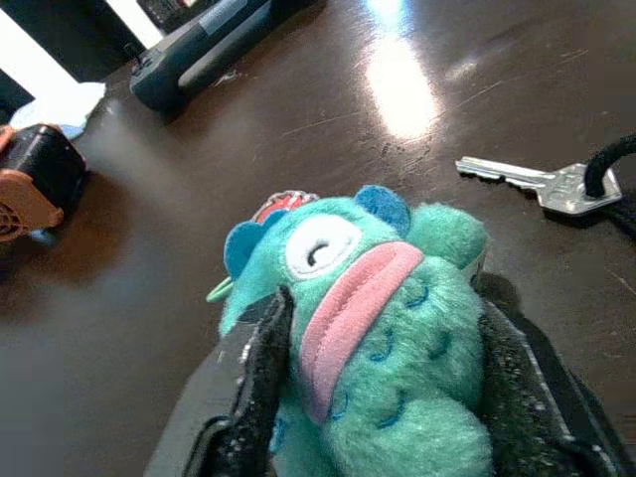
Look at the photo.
the teal plush keychain at pixel [378, 328] camera distance: 0.086 metres
far object the spot at [341, 319] vs the silver key at pixel [542, 184]: the silver key at pixel [542, 184]
the spot at [499, 202] camera distance: 0.141 metres
camera depth of the spot at [254, 320]: 0.092 metres
